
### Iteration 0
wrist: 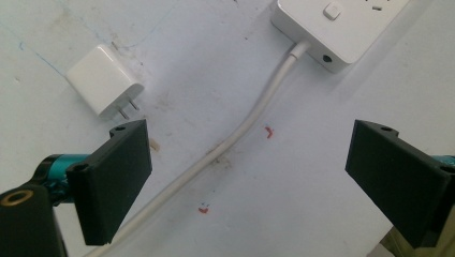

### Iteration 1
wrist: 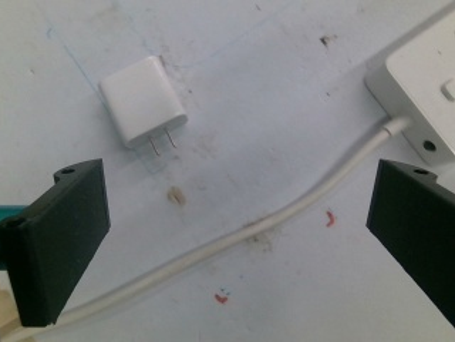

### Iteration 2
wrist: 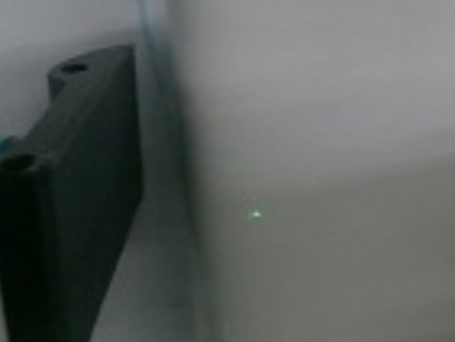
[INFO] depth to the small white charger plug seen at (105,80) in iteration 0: 201 millimeters
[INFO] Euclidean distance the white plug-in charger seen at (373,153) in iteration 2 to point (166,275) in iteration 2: 41 millimeters
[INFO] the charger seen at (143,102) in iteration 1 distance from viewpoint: 208 millimeters
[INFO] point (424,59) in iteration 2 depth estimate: 84 millimeters
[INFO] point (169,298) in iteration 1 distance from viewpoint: 218 millimeters
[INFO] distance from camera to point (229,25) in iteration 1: 243 millimeters
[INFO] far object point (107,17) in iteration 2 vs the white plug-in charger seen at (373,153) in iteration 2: point (107,17) in iteration 2
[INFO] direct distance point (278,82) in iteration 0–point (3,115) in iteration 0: 271 millimeters
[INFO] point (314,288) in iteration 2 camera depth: 86 millimeters
